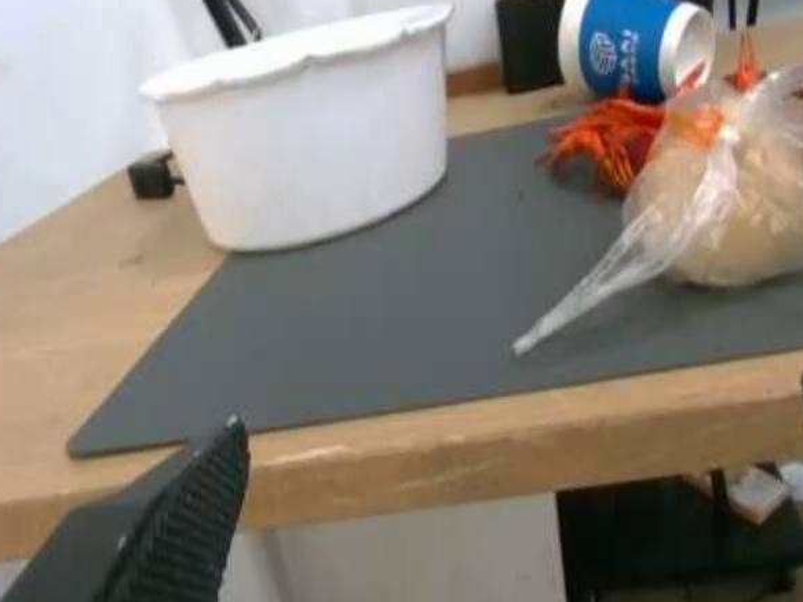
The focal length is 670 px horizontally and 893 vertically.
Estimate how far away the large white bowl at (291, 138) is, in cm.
45.4
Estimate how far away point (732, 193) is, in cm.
26.2
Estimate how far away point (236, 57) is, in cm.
56.1
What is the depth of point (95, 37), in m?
0.84
